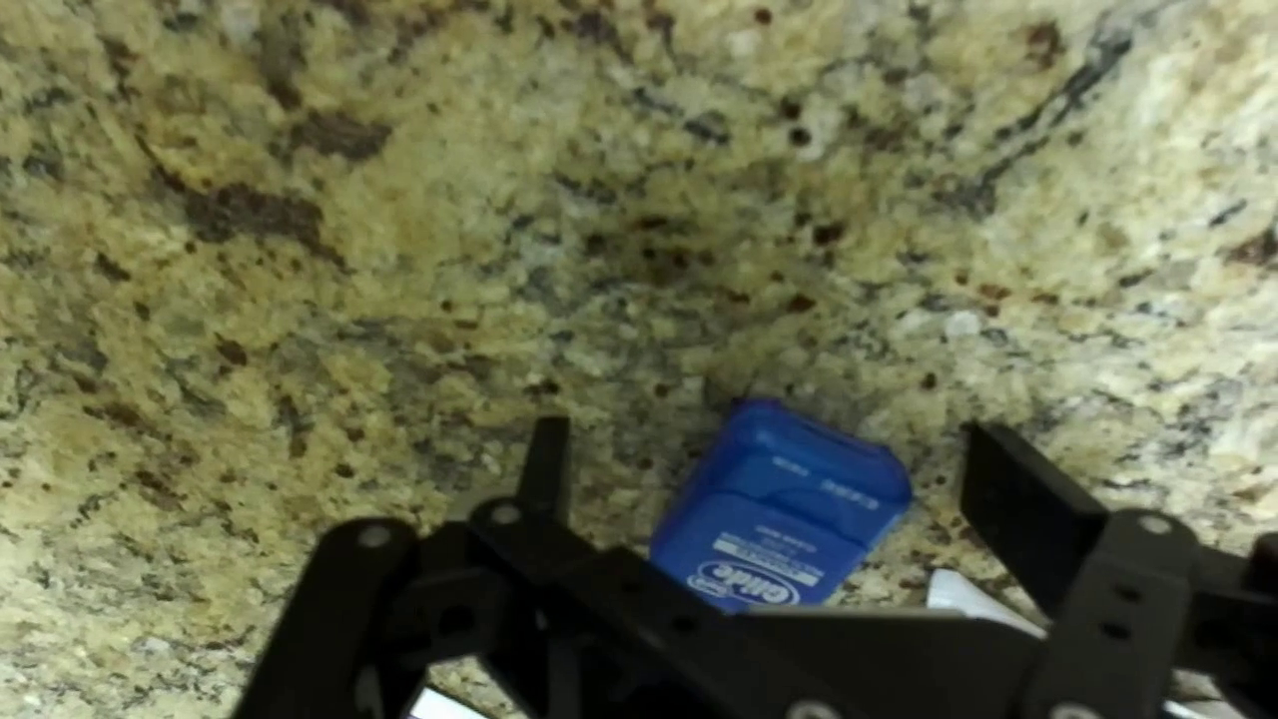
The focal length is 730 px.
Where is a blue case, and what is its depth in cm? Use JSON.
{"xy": [790, 504], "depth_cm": 14.7}
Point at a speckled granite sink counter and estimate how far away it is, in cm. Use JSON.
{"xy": [399, 250], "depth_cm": 14.3}
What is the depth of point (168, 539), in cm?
19.2
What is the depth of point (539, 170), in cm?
13.3
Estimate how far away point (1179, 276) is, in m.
0.14
